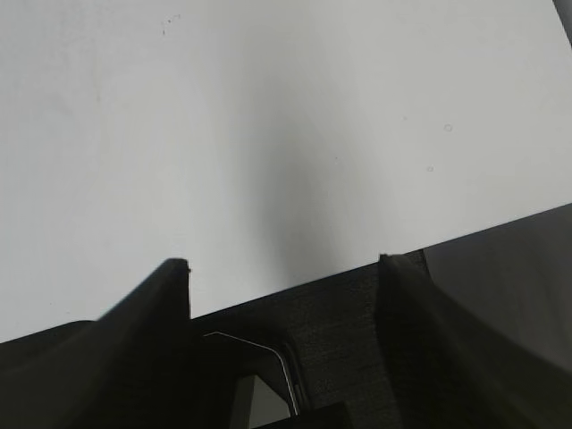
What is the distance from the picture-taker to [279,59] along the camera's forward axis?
35.8 centimetres

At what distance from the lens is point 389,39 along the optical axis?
1.178ft

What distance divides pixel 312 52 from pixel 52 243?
255mm

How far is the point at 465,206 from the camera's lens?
34.4 cm

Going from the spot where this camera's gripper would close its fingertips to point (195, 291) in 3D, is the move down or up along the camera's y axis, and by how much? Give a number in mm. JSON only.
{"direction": "down", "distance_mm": 47}

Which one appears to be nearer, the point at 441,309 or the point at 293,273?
the point at 441,309

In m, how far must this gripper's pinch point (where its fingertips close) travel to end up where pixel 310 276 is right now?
0.22

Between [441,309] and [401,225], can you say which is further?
[401,225]

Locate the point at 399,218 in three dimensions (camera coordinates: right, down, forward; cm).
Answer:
(8.7, 1.6, 34.3)

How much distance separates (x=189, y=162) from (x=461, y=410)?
1.001ft

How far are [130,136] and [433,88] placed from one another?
247 mm

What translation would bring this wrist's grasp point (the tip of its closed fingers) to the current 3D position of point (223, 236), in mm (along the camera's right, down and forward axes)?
(-49, 4, 221)

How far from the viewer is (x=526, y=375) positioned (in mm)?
67

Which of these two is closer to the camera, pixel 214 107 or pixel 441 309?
pixel 441 309

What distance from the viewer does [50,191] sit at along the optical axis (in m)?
0.35

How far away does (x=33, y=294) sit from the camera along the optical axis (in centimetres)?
33.9

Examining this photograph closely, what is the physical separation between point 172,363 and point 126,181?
0.27 m

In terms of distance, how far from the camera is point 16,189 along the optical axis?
34.8 centimetres

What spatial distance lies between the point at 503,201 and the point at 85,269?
32.8 centimetres

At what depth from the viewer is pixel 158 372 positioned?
9.5 cm

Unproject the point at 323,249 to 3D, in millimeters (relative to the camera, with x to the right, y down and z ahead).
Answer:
(28, 40, 341)

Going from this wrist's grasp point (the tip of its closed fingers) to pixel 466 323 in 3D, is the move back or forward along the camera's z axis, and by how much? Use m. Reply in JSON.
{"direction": "back", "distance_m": 0.037}

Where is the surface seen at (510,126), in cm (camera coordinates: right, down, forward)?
(17.6, -5.7, 35.0)

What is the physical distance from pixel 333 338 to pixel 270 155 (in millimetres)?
660

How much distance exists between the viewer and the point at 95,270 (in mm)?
340
